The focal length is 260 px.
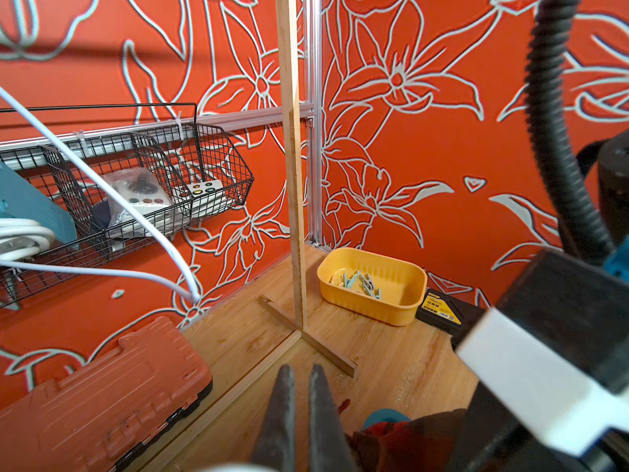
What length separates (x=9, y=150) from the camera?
30.2cm

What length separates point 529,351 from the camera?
0.079 meters

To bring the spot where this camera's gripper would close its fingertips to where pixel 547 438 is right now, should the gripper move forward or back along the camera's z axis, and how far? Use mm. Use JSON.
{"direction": "back", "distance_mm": 24}

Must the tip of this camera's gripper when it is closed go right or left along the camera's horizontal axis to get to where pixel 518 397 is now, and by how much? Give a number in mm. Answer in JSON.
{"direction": "right", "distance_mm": 61}

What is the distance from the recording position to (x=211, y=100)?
0.523 meters

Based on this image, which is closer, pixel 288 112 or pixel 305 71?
pixel 288 112

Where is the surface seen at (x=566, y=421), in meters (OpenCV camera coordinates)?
(0.064, 0.044, 0.071)

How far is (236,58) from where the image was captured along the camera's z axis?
0.540m

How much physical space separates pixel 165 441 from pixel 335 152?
2.376 feet

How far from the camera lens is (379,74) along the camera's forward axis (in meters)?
0.643

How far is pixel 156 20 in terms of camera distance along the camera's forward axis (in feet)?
1.345

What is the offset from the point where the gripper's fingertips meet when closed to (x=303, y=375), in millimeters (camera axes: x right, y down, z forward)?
(-18, 194, 402)

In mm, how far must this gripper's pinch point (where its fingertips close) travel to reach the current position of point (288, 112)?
329

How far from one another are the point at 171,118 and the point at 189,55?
111 mm

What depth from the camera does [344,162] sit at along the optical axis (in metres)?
0.796

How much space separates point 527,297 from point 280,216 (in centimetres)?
73.8

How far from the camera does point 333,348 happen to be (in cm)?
52.4

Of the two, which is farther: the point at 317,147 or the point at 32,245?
the point at 317,147

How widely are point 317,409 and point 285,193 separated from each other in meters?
0.745

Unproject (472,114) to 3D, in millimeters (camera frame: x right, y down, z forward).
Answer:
(332, -240, 563)

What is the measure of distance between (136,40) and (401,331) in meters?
0.696

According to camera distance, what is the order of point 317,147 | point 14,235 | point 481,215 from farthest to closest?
point 317,147
point 481,215
point 14,235

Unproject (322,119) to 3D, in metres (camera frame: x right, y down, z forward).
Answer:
(0.024, -0.326, 0.784)

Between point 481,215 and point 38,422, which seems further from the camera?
point 481,215

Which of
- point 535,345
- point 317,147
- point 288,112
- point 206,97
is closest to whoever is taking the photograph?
point 535,345

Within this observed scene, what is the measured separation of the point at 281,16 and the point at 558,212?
0.343 m

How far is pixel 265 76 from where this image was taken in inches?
24.11
